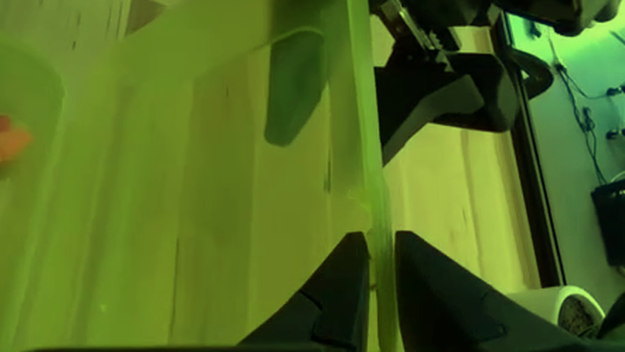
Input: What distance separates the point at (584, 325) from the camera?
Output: 13.3 inches.
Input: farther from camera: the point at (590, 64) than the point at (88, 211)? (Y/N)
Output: Y.
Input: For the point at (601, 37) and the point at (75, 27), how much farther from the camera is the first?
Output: 140.1 inches.
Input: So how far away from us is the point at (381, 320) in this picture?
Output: 3.7 inches.
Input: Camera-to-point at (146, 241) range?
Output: 9.7 inches.
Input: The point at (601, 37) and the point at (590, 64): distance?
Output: 21.7 inches.
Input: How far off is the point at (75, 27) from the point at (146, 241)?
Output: 5.0 inches.
